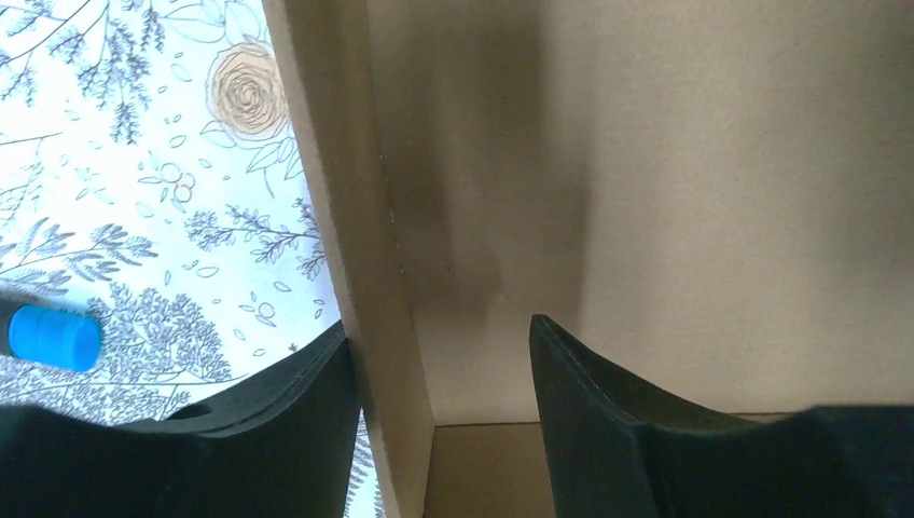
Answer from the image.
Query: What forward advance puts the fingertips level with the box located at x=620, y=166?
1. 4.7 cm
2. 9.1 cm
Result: 1. 4.7 cm
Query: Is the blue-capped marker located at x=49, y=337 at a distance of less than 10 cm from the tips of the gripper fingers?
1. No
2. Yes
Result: 1. No
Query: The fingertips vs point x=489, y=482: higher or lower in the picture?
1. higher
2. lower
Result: 1. higher
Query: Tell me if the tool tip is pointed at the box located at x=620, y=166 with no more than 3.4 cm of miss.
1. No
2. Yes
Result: 1. No
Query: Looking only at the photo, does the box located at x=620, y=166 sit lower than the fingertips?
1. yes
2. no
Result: 2. no
